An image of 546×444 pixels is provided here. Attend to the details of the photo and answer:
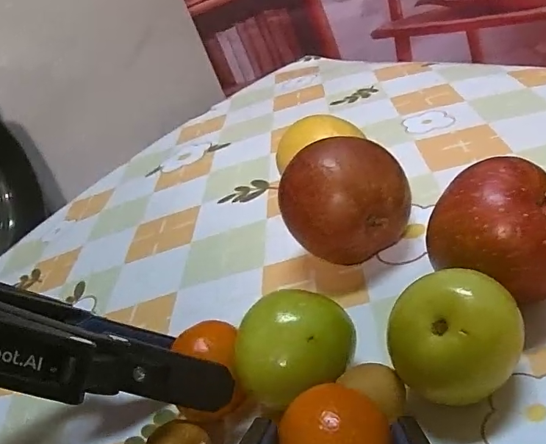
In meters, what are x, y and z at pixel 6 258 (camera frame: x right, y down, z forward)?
(-0.271, 0.028, 0.511)

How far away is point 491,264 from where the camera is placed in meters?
0.189

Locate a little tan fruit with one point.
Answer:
(377, 388)

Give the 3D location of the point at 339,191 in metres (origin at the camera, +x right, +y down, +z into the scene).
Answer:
(0.031, -0.014, 0.256)

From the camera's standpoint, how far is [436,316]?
17.0 cm

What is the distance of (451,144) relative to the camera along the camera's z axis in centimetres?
36.5

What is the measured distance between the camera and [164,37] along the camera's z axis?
48.05 inches

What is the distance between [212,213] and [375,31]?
621mm

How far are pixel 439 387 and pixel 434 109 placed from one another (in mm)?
307

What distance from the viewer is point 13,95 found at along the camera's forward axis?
1294 mm

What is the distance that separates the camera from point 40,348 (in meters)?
0.145

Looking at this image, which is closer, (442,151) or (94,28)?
(442,151)

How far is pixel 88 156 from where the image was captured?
138.6 centimetres

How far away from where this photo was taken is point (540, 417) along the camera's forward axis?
165 millimetres

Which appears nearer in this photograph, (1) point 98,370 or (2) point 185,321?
(1) point 98,370

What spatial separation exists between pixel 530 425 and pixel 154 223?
0.329m

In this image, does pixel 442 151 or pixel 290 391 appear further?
pixel 442 151

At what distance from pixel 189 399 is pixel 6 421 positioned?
0.541ft
